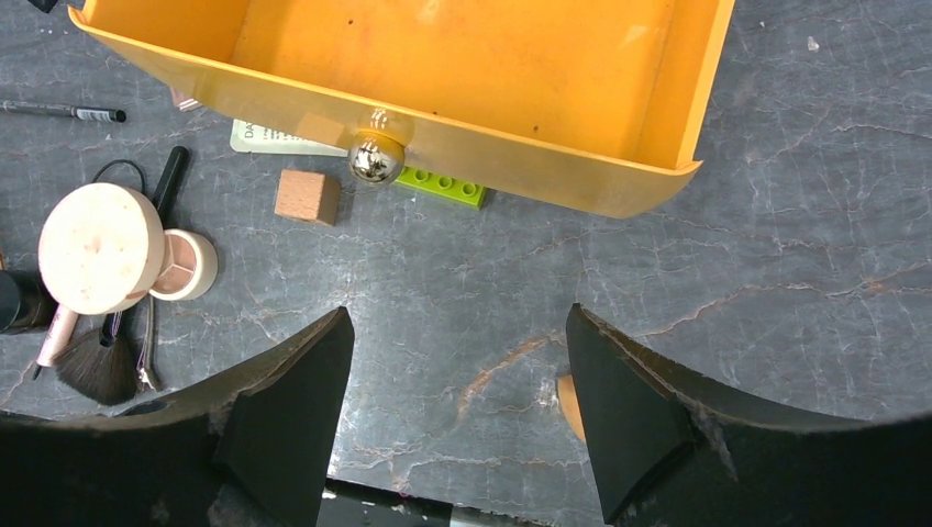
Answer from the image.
In this wrist-cam shot, is the yellow drawer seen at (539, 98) on the left or the right side of the fingers? right
Please estimate the fingertips' distance from the wooden block seen at (309, 191). (in m) Round it. Leave out the unit. 0.19
camera to the yellow drawer distance pls
(in m) Round it. Leave out the unit. 0.22
